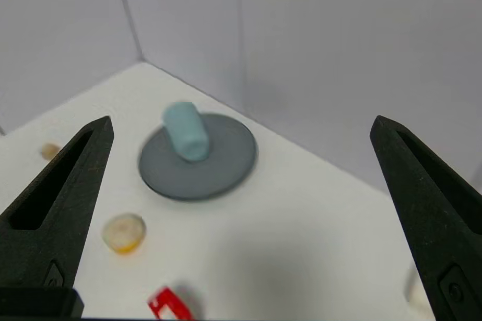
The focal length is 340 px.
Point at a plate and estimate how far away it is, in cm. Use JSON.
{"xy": [230, 160], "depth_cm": 66.5}
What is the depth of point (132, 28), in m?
0.901
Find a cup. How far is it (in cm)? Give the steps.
Pixel: (186, 131)
Opposite edges: (175, 102), (197, 161)
Size in the image = √((197 - 175)² + (161 - 102)²) = 63 px
Real size ≈ 12.6 cm
Distance = focal length · real size / size in the image = 340 · 12.6 / 63 = 68.0 cm
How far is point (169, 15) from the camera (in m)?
0.741
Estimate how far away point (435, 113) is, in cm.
44.3
